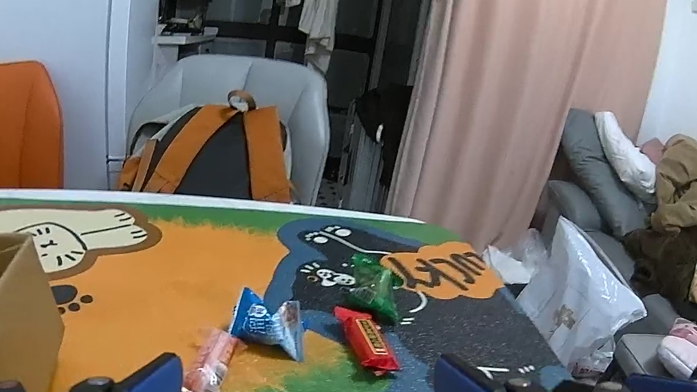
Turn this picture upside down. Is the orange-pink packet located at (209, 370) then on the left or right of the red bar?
Right.
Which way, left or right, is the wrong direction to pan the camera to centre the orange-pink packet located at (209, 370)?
Right.
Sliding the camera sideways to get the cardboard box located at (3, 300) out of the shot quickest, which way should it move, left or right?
Right.
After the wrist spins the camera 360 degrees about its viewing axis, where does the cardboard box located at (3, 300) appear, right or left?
Left.
